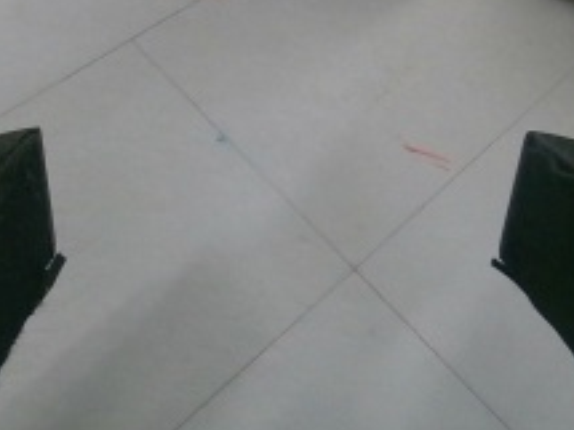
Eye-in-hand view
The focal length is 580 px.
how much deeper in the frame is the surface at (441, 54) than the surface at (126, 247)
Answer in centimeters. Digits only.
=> 4.4
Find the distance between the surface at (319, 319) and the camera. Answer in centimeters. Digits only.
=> 14.2
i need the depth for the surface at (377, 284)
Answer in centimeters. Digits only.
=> 14.8
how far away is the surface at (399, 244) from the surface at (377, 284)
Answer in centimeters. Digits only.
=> 1.3
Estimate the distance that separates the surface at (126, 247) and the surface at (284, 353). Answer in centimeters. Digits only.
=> 4.6
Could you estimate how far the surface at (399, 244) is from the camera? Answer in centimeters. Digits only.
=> 15.4
